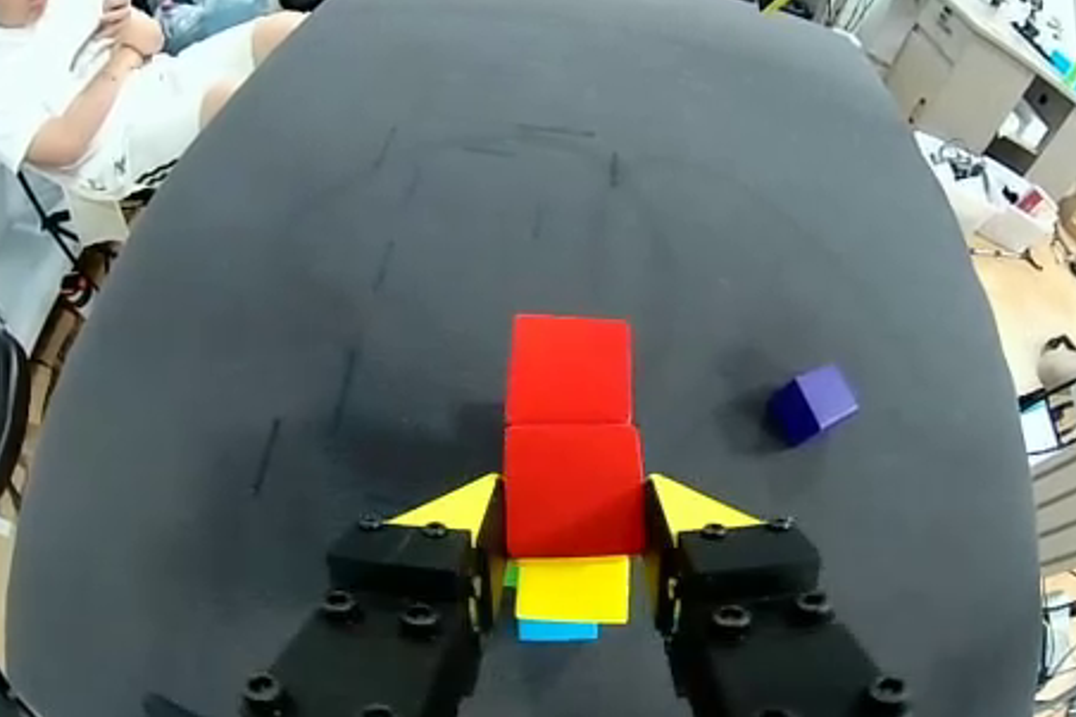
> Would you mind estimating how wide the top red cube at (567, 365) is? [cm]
3.0 centimetres
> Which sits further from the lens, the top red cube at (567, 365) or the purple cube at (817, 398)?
The purple cube
